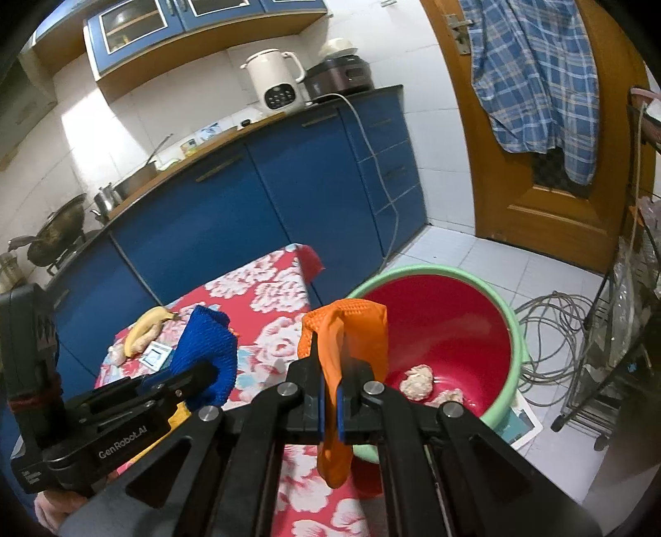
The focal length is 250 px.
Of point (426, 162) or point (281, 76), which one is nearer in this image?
point (281, 76)

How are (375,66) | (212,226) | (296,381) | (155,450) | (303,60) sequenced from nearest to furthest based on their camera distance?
(155,450) < (296,381) < (212,226) < (375,66) < (303,60)

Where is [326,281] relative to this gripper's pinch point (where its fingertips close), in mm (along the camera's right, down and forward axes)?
(-9, -5, 880)

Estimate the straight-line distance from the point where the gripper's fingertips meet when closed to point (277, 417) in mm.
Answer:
65

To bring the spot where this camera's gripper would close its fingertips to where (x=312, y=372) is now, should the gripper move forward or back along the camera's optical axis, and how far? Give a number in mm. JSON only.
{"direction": "back", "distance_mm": 39}

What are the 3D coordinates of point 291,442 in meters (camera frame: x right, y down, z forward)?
(-0.012, 0.054, 0.067)

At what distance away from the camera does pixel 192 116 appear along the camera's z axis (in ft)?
2.917

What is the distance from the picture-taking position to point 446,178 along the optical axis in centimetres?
107.3

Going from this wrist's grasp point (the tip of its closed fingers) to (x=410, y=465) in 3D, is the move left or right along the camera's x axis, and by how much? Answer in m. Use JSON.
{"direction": "right", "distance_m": 0.019}

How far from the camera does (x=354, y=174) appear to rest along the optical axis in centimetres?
92.7

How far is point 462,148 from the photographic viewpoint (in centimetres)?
90.7

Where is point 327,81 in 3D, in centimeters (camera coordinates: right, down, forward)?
(-0.7, -87.0, 91.2)

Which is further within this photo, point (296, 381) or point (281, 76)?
point (281, 76)

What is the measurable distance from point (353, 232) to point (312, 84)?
746 millimetres

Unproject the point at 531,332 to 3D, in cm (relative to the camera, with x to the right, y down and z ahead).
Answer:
(70.2, 20.4, 65.2)

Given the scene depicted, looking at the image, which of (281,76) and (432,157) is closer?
(281,76)

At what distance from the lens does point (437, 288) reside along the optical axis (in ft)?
1.061

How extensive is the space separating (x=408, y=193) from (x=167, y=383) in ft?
4.027

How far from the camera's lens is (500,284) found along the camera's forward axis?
0.865 m

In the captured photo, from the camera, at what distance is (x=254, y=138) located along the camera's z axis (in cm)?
66.0

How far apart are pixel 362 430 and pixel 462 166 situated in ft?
3.959

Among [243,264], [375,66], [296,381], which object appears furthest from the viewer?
[375,66]

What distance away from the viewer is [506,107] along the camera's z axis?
0.593 meters

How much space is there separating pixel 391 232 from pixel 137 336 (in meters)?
1.072

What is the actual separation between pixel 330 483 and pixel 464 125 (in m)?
1.135

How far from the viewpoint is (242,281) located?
458 millimetres

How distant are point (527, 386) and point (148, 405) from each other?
866 millimetres
